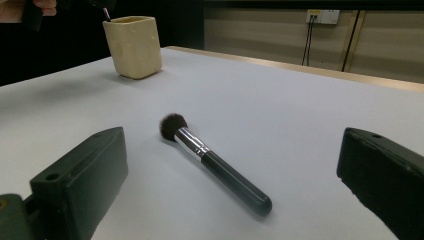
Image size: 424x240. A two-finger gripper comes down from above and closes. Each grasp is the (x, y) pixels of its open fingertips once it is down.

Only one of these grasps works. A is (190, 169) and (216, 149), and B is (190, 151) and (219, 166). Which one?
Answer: A

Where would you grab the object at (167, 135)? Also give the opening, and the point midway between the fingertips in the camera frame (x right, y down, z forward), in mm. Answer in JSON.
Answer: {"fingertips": [[193, 171], [221, 153]], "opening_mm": 38, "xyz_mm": [-4, 44, 223]}

